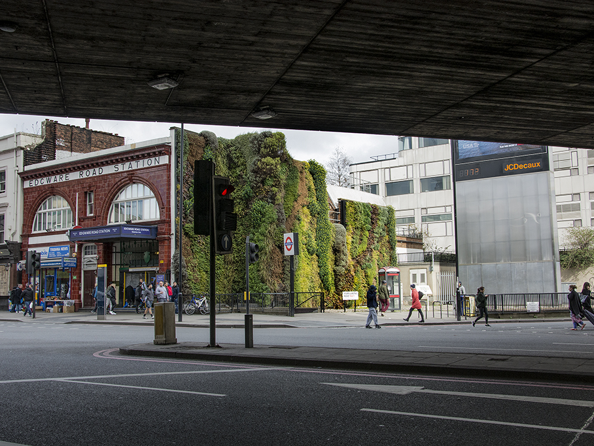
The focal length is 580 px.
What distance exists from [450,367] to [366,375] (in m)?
1.38

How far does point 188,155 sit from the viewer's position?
34.2 m

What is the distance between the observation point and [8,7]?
862cm

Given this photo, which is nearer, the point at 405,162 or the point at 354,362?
the point at 354,362

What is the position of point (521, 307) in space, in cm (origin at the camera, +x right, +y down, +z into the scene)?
(1202, 451, 3111)

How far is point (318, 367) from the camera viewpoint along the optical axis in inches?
405

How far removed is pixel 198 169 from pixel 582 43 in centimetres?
774

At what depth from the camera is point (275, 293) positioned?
100.0ft

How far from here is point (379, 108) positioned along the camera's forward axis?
554 inches

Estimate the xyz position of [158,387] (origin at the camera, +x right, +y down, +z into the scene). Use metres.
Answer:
(-1.97, 2.34, 8.33)

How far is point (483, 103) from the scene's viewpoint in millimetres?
13767

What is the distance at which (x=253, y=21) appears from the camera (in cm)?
929

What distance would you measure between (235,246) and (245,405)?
2815 cm

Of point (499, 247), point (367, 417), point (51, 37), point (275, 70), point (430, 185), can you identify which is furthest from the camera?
point (430, 185)

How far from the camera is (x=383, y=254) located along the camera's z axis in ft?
144

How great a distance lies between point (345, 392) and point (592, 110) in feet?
34.6

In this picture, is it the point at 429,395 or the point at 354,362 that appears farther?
the point at 354,362

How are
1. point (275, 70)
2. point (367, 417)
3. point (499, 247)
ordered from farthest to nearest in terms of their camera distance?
point (499, 247), point (275, 70), point (367, 417)

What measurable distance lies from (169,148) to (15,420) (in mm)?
28878

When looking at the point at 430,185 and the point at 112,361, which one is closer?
the point at 112,361

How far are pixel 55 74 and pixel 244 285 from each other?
932 inches

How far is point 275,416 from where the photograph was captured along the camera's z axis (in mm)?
6408

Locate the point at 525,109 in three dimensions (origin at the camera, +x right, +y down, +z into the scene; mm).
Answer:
(5604, -2774, 14259)
